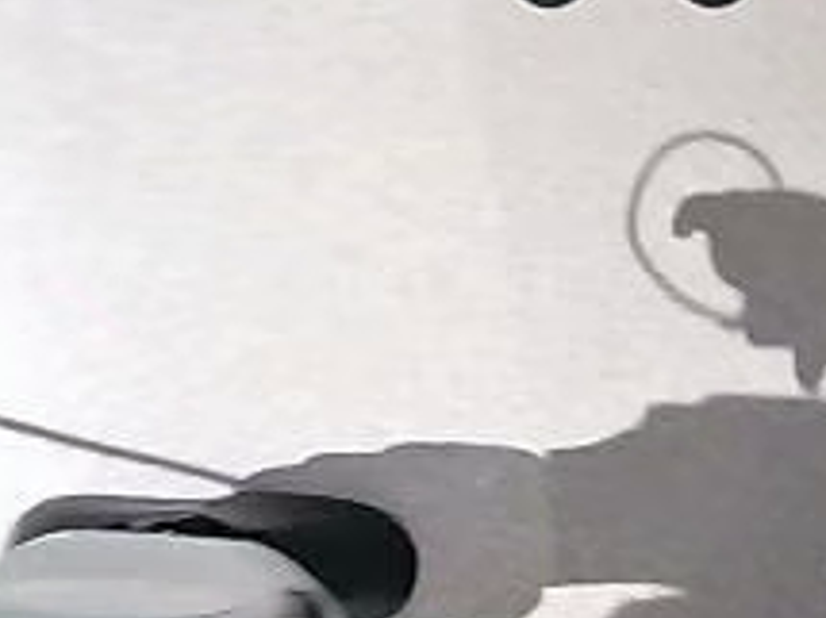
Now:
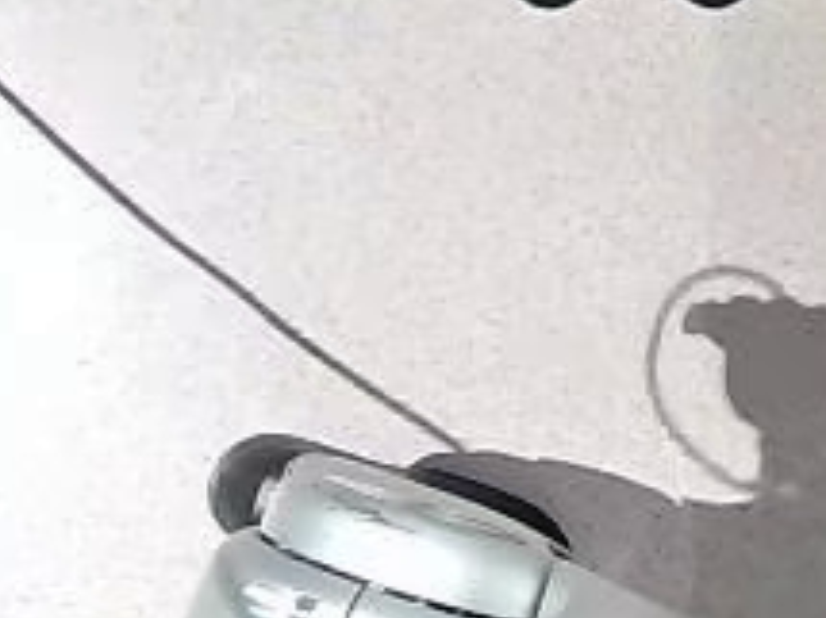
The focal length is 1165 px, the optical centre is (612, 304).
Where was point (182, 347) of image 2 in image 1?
out of view
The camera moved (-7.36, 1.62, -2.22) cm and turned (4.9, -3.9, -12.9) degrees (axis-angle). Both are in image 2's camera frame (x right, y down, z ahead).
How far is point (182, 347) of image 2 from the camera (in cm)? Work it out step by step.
In image 1: out of view, so can't triangulate
Depth ~ 59.8 cm
